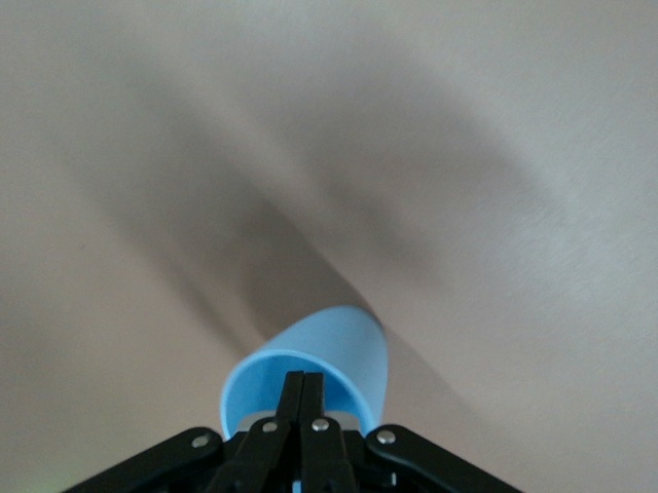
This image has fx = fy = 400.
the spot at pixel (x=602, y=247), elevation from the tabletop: 0.0 centimetres
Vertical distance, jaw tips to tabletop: 11.5 centimetres
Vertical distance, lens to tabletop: 25.6 centimetres
